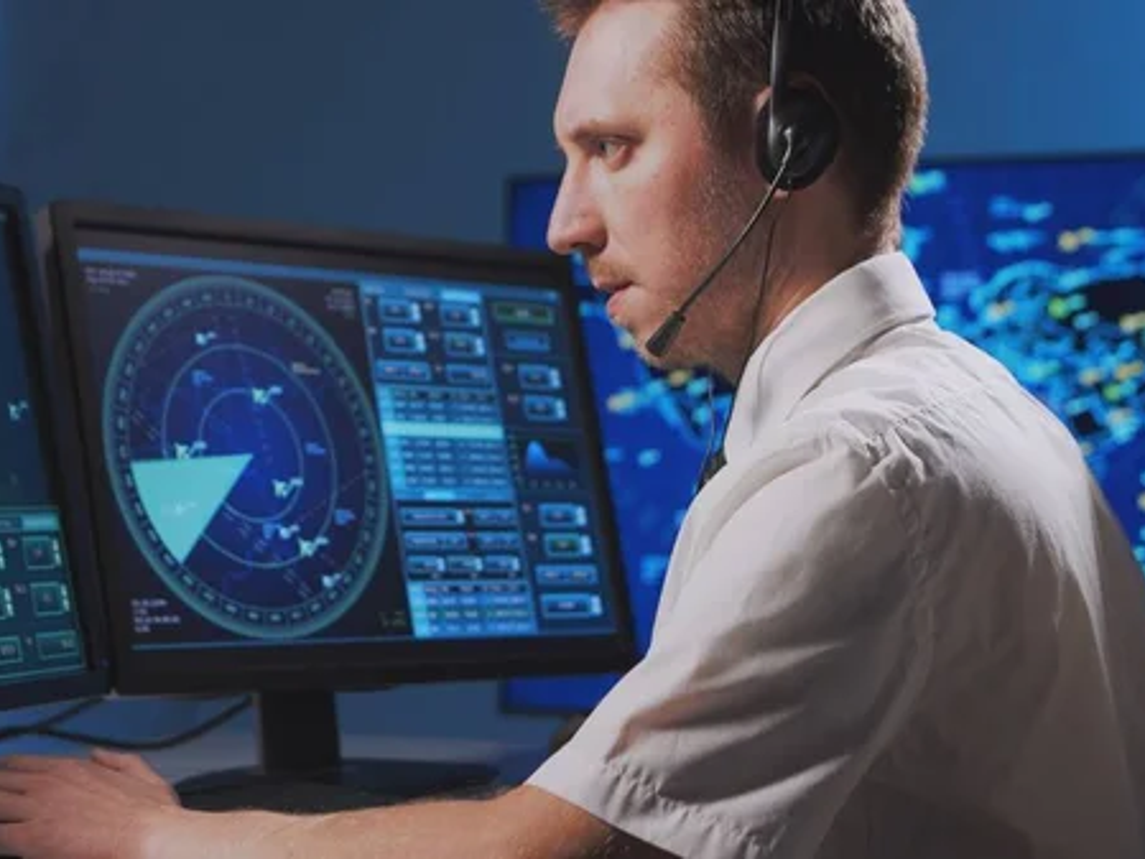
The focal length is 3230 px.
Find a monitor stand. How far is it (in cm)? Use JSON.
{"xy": [322, 765], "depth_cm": 229.4}
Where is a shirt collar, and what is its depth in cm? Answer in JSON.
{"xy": [822, 340], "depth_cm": 184.1}
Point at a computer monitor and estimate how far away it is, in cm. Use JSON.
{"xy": [337, 465], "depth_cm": 227.5}
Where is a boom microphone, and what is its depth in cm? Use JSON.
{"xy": [717, 268], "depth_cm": 187.6}
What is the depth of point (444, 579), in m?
2.302
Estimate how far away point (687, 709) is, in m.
1.646
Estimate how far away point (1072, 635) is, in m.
1.728
